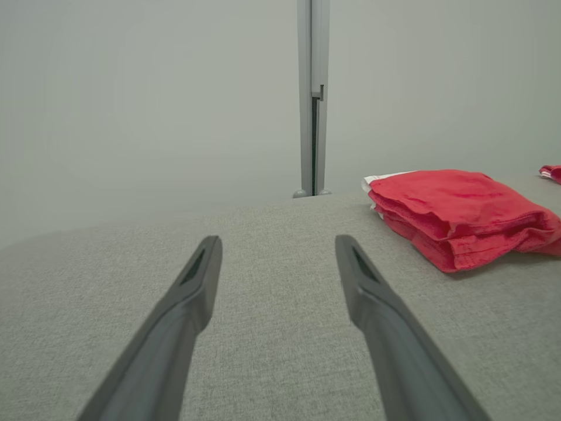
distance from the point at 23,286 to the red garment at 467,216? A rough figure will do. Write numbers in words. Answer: Forty-six centimetres
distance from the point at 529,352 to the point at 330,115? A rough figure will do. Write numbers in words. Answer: Sixty-three centimetres
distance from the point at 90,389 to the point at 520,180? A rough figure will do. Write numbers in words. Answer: Sixty-four centimetres
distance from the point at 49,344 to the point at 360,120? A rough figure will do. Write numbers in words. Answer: Seventy-two centimetres
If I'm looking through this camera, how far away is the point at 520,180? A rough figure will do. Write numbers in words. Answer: Forty-eight centimetres
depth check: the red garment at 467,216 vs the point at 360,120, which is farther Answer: The point at 360,120
